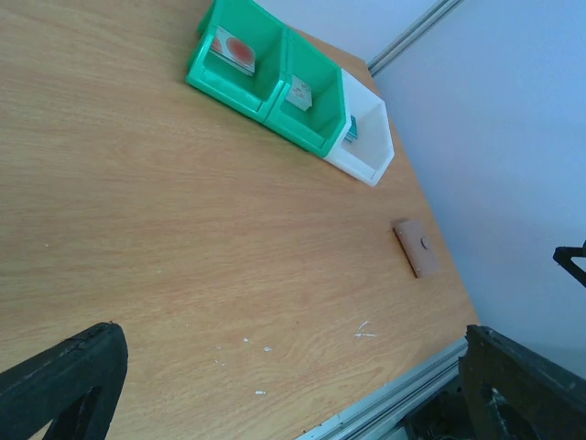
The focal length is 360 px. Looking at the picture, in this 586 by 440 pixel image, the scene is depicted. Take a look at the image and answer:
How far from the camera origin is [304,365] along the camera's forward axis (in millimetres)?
424

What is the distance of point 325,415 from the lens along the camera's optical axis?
0.414m

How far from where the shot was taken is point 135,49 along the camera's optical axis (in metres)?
0.463

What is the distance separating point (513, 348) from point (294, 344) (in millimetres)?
375

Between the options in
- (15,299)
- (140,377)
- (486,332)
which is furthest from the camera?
(140,377)

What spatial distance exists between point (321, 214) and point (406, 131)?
0.467 metres

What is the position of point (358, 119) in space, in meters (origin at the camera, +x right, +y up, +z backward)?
(0.138, 0.197, -0.722)

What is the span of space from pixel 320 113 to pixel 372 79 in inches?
15.45

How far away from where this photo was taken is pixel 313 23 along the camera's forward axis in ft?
2.574

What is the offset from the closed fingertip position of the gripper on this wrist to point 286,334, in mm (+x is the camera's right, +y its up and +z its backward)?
(-5, -105, -331)

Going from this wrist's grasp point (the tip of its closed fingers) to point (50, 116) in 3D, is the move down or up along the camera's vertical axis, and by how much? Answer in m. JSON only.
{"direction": "up", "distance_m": 0.135}

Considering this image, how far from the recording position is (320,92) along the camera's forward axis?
2.124ft

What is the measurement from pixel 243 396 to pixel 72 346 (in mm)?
324

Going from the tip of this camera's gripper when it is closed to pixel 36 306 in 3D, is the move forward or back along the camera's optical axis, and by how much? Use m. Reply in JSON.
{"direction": "forward", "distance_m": 0.190}

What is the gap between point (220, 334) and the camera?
37.4cm

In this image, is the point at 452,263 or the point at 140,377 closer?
the point at 140,377

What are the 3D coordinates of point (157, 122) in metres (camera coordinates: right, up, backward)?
(-0.162, 0.116, -0.436)

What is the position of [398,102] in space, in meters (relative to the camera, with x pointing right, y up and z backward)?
(0.279, 0.296, -0.918)

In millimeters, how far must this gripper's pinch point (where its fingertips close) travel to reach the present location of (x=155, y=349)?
278

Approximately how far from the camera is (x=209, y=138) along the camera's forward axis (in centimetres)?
47.8

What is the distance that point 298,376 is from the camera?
1.353 feet

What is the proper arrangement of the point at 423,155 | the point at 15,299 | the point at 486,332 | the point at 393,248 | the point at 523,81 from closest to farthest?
the point at 486,332 < the point at 15,299 < the point at 393,248 < the point at 523,81 < the point at 423,155

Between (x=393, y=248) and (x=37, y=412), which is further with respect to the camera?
(x=393, y=248)

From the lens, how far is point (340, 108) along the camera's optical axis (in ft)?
1.901

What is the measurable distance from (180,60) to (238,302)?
0.348 metres

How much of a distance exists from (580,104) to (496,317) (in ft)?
1.458

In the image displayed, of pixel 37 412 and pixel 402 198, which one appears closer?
pixel 37 412
